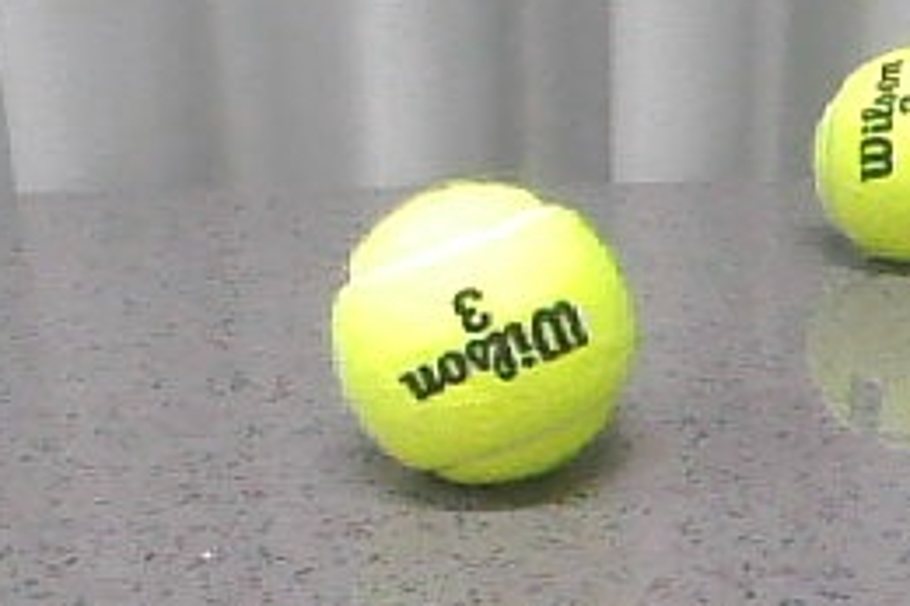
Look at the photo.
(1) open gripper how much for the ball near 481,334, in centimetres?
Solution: 6.7 cm
